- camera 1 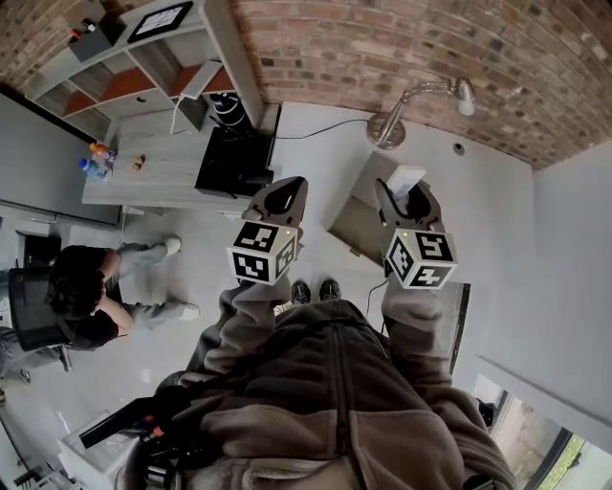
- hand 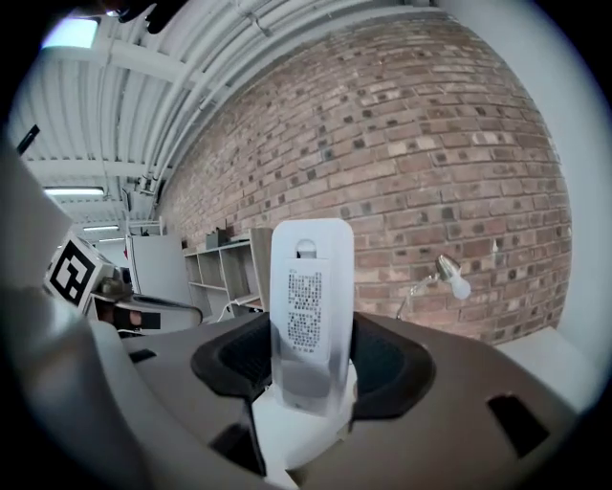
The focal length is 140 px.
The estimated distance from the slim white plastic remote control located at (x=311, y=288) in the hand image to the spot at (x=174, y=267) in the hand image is 167.7cm.
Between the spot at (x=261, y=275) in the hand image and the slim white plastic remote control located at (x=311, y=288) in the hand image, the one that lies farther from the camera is the spot at (x=261, y=275) in the hand image.
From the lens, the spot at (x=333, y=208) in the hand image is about 51.6cm away.
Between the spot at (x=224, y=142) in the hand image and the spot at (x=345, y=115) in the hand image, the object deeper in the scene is the spot at (x=224, y=142) in the hand image.
